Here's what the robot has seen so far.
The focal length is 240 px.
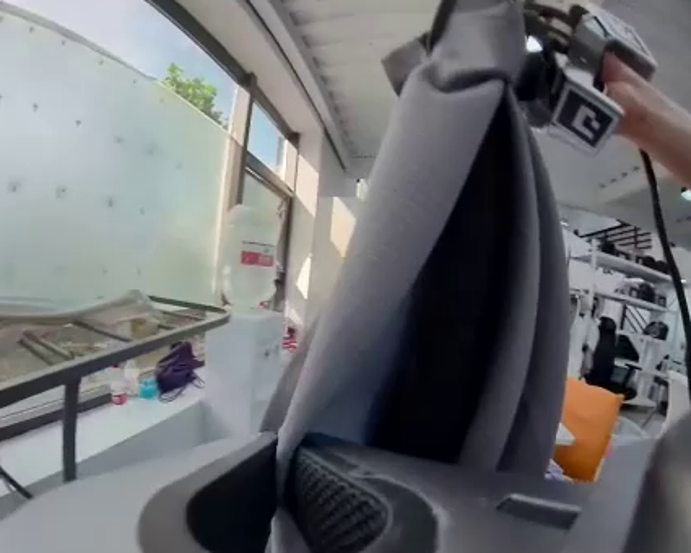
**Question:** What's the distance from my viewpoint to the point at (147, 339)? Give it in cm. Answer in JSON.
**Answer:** {"result_cm": 27.4}

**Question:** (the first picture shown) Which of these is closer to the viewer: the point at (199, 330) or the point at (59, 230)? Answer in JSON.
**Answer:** {"result": "point at (199, 330)"}

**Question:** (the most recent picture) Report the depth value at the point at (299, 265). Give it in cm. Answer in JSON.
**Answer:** {"result_cm": 239.3}

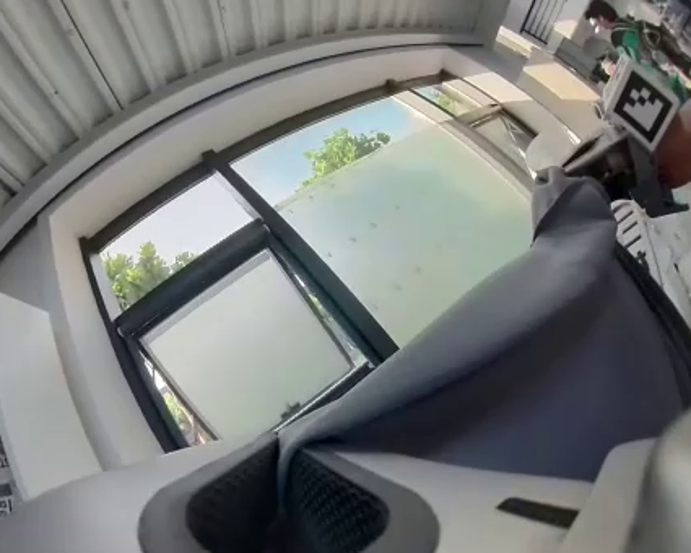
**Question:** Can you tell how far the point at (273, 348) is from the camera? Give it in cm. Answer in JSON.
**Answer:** {"result_cm": 101.8}

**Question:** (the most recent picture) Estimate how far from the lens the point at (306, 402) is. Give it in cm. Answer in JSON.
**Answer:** {"result_cm": 94.4}

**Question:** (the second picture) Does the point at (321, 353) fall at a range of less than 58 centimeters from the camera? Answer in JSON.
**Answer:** {"result": false}

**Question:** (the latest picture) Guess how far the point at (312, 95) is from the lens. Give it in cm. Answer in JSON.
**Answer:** {"result_cm": 154.7}

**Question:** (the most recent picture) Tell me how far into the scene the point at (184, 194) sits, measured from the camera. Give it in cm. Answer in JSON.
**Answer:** {"result_cm": 121.8}

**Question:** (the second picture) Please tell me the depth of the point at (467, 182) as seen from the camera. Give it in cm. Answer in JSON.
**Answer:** {"result_cm": 160.0}

